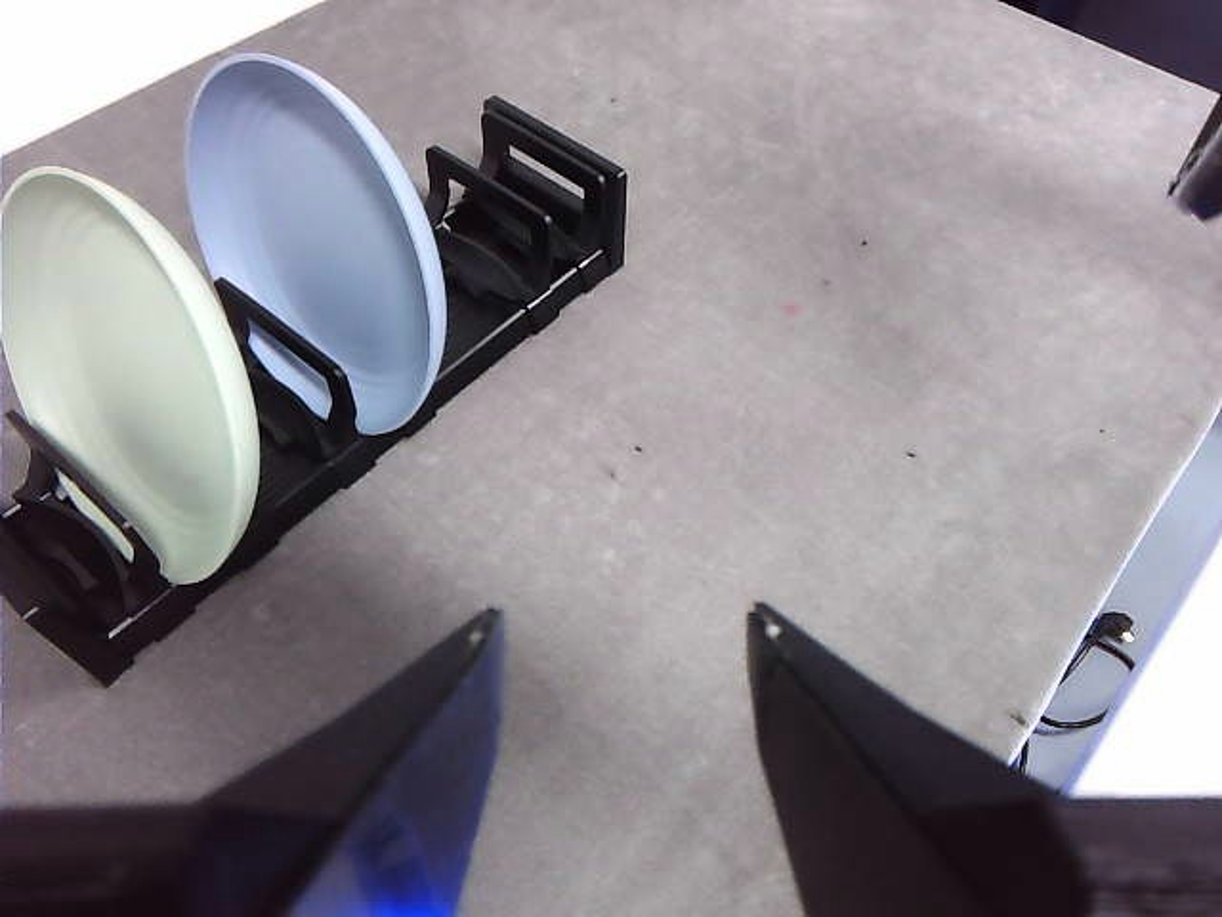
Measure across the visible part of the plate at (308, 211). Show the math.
Physical size ≈ 18.5 cm
Opposite edges: (196, 96), (439, 355)
Size in pixels = √((439 - 196)² + (355 - 96)²) = 355 px
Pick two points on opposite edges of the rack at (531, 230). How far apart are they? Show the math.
Physical size ≈ 12.4 cm
Opposite edges: (231, 283), (375, 459)
Size in pixels = √((375 - 231)² + (459 - 283)²) = 227 px
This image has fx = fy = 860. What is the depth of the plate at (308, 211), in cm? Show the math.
Distance from the camera = focal length · physical size / size in pixels = 860 · 18.5 / 355 = 44.8 cm
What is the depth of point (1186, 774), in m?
0.429
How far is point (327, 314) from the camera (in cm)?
49.8
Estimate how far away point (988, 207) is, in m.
0.654
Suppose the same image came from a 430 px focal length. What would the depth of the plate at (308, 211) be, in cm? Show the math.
Distance from the camera = focal length · physical size / size in pixels = 430 · 18.5 / 355 = 22.4 cm
